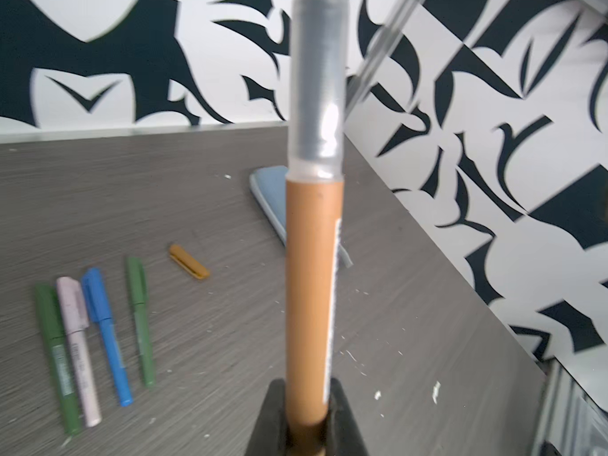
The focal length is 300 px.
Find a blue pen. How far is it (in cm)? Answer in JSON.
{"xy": [91, 282], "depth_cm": 31.5}
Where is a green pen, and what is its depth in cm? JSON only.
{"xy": [43, 292], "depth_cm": 29.7}
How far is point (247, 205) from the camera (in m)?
0.49
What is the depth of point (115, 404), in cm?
27.7
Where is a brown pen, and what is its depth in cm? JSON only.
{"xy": [319, 25], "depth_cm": 5.0}
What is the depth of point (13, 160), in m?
0.36
